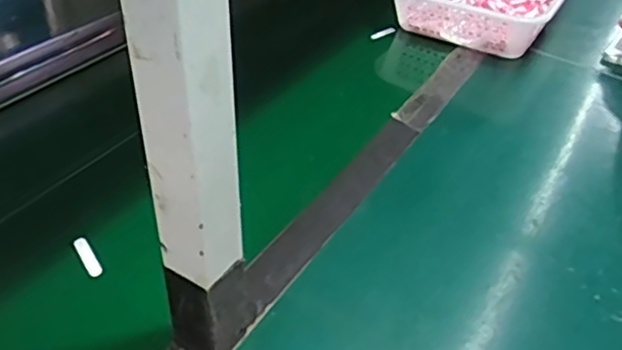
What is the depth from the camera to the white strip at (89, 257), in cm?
55.5
